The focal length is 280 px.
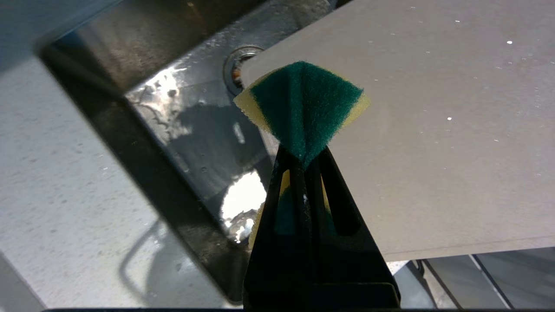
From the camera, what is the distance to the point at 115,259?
341 mm

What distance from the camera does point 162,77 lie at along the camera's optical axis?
573mm

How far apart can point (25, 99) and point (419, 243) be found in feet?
1.55

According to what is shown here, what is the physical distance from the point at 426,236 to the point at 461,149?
0.09 m

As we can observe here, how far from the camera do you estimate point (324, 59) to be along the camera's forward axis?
0.27m

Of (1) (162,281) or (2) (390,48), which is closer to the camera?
(2) (390,48)

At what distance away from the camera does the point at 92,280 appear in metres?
0.34

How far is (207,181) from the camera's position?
573 mm

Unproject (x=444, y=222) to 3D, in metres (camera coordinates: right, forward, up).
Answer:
(0.151, 0.253, -0.059)

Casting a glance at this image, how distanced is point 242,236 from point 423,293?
2.729 ft

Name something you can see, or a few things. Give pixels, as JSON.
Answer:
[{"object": "sponge", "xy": [303, 99]}]

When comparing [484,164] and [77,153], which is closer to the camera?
[484,164]

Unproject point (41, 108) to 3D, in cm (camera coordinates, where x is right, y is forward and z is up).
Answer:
(-28.8, 34.4, 6.0)

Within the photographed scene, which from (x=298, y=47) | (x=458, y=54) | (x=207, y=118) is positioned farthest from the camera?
(x=207, y=118)

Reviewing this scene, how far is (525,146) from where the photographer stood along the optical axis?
21.8cm

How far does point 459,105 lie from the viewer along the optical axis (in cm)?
23.2

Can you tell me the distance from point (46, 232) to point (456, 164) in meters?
0.45

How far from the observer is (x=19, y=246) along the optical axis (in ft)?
1.07
